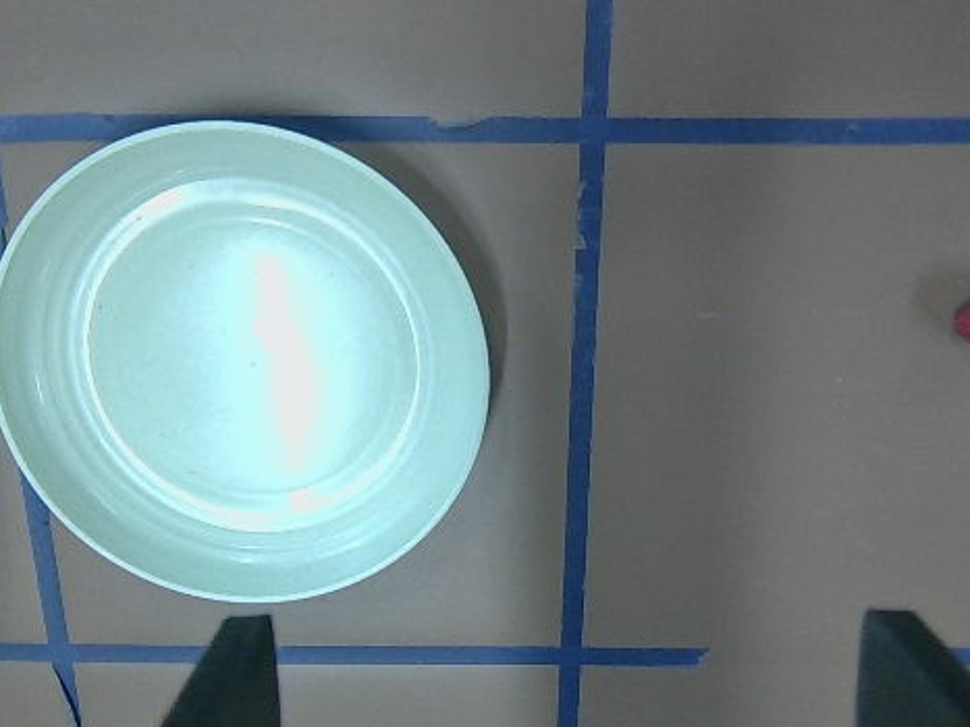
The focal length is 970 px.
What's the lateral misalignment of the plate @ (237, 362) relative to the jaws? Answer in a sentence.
The sideways correction needed to align the end effector with the plate @ (237, 362) is 12.3 cm left.
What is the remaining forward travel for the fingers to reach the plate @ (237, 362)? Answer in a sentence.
In the pointing direction, the distance still to close between the jaws and the plate @ (237, 362) is 24.2 cm.
